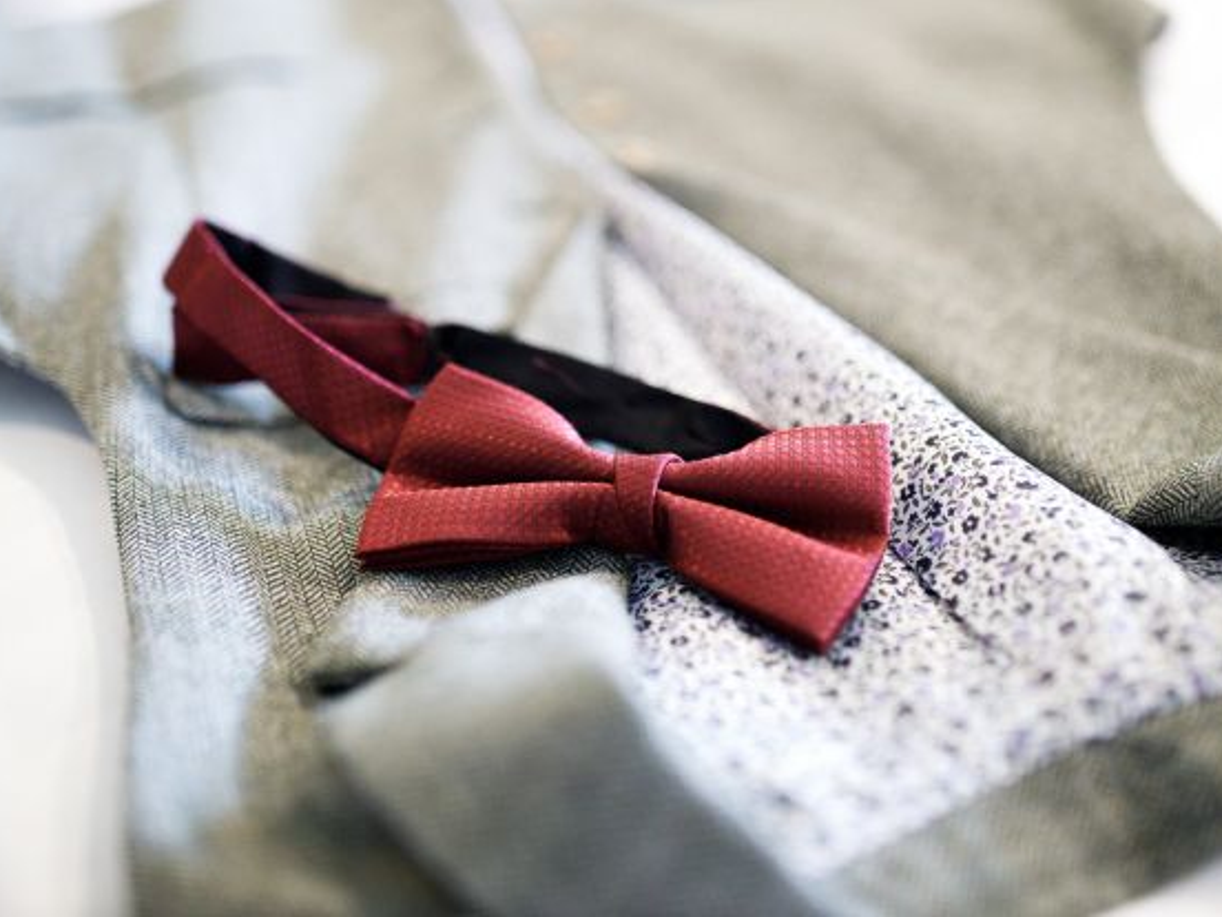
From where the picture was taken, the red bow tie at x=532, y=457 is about 35 centimeters away.
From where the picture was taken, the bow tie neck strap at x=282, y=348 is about 38 centimeters away.
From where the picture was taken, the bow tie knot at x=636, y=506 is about 33 centimeters away.
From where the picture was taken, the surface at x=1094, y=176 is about 46 centimeters away.
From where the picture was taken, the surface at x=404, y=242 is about 47 centimeters away.
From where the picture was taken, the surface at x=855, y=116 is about 51 centimeters away.
